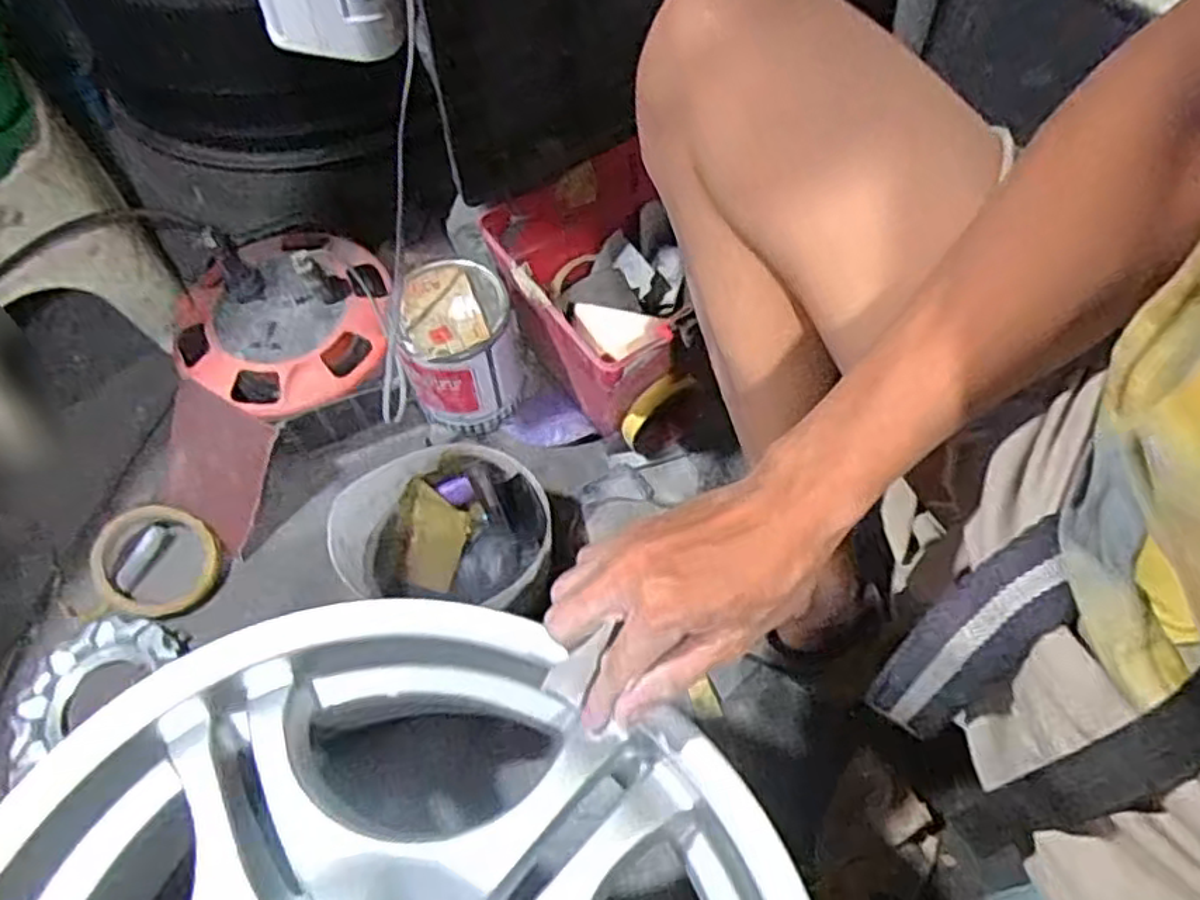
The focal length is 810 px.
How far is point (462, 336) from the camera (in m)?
0.677
